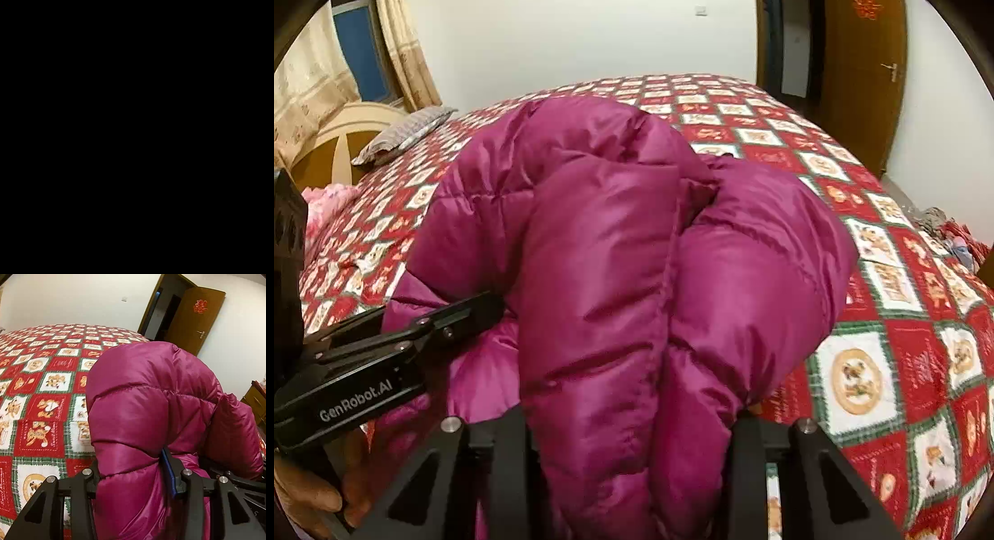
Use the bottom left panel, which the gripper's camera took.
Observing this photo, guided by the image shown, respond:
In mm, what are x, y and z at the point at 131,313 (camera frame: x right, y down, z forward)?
(-34, -1454, 1559)

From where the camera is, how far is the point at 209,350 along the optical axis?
1710 mm

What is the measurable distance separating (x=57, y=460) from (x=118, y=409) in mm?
124

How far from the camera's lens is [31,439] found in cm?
13.7

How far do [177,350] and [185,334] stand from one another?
2.509 metres

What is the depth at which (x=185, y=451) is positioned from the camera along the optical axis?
4.69 inches

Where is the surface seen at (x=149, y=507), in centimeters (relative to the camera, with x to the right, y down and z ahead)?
(1.2, 7.3, 7.0)

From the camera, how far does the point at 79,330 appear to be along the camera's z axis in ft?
2.177

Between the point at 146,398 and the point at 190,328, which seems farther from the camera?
the point at 190,328

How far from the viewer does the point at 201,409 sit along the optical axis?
4.38 inches

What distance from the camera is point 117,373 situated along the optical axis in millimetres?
92

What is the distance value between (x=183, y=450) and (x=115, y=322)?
2.054 meters

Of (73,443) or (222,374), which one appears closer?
(73,443)

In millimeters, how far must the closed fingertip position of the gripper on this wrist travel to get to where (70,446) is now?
97

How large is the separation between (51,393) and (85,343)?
381mm

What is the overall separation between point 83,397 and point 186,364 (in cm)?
20.2

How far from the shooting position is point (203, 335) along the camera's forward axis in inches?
65.68

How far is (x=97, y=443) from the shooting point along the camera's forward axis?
0.088 metres

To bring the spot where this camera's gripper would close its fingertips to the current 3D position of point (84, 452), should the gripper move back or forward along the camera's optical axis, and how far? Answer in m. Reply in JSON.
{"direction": "forward", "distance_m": 0.030}

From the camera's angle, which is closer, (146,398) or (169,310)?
(146,398)

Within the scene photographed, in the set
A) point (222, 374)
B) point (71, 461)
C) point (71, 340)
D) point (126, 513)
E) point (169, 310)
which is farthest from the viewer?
point (169, 310)

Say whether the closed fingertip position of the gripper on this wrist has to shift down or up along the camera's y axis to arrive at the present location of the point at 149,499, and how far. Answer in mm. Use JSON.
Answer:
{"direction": "down", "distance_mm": 26}

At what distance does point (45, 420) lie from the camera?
6.66 inches

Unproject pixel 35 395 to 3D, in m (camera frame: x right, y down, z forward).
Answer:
(-0.197, -0.026, 0.198)

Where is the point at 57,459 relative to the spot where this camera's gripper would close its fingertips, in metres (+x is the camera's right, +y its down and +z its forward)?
(-0.105, 0.026, 0.007)

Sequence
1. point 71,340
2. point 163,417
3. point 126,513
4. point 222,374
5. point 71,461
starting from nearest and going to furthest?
point 126,513 < point 163,417 < point 71,461 < point 71,340 < point 222,374

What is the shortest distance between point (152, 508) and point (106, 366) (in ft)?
0.385
